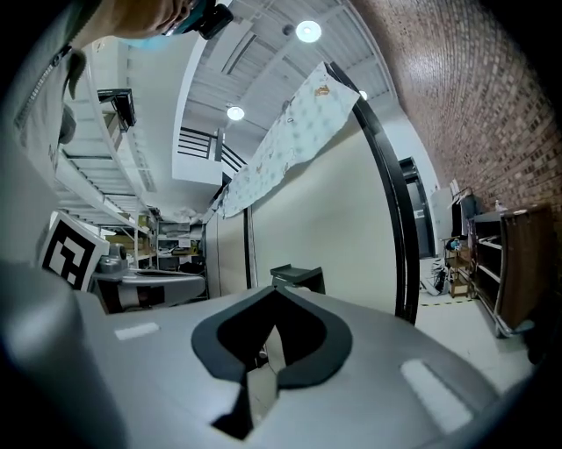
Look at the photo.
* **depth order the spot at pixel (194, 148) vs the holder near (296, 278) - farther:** spot at pixel (194, 148)
